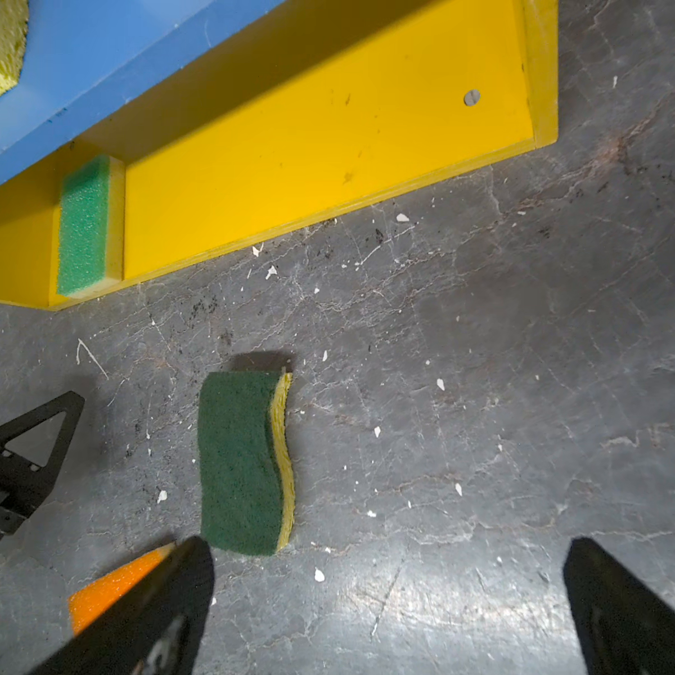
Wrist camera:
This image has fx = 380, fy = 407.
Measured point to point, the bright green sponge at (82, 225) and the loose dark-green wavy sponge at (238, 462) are 26.9cm apart.
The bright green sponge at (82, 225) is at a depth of 34.8cm.
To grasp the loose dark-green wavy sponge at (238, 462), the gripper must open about 6.6cm.
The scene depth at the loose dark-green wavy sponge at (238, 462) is 25.3cm.
